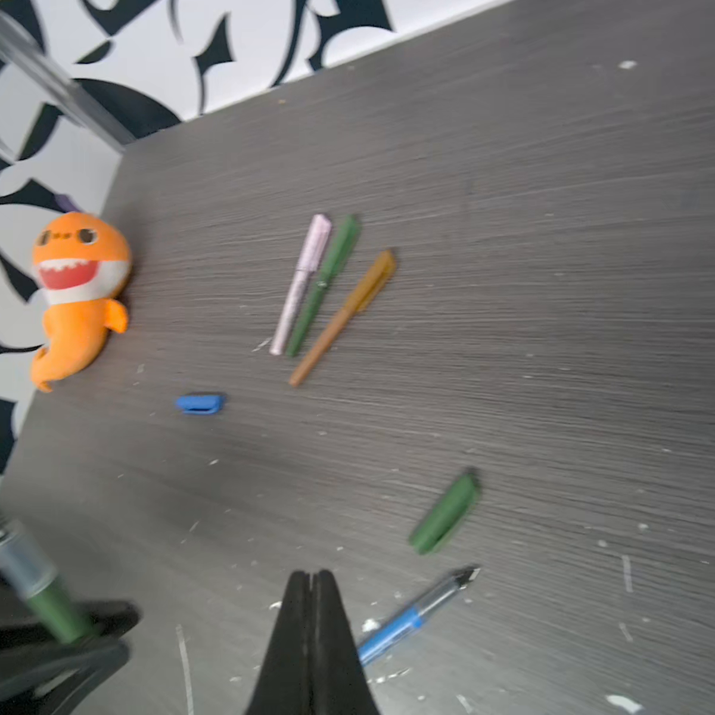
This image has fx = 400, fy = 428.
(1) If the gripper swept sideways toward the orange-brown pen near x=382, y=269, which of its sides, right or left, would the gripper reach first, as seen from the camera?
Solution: left
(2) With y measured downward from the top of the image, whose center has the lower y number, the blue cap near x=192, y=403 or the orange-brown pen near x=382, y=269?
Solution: the orange-brown pen
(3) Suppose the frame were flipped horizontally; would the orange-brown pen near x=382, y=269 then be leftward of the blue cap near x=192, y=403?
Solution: yes
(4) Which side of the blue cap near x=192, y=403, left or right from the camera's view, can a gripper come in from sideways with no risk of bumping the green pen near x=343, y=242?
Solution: left
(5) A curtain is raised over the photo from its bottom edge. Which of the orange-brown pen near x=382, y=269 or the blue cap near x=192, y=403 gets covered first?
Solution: the blue cap
